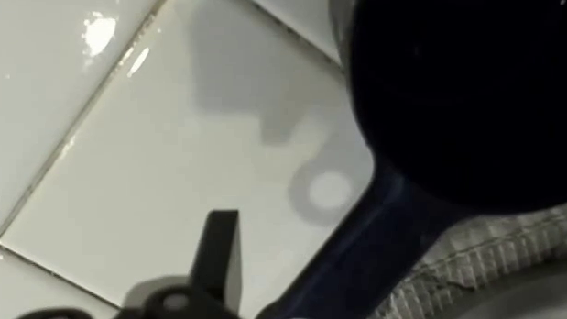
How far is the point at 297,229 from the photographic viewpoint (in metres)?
0.219

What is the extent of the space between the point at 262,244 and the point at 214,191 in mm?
25

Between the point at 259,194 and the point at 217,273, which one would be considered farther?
the point at 259,194

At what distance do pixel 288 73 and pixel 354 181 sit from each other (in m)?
0.042

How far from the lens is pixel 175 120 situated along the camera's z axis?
20.0 cm

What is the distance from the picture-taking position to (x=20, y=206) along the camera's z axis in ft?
0.686

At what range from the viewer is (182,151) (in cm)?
20.5

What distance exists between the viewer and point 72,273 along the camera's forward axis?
0.221 meters

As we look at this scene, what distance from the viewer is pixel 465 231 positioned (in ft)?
0.705

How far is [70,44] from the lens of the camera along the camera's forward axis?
7.41 inches

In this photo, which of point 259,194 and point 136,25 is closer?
point 136,25

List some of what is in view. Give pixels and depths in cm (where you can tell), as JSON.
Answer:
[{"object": "small black cup", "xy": [533, 26], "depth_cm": 17.8}, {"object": "flat handle", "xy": [350, 255]}]

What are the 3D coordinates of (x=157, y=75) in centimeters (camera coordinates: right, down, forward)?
(-3.6, -2.4, 19.4)

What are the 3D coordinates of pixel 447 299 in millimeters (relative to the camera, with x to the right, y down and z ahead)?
(55, 47, 224)

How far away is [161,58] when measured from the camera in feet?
0.629

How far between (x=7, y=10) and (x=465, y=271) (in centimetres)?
15.9

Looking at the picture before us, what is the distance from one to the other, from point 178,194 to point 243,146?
0.086 feet

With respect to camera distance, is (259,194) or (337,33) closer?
(337,33)
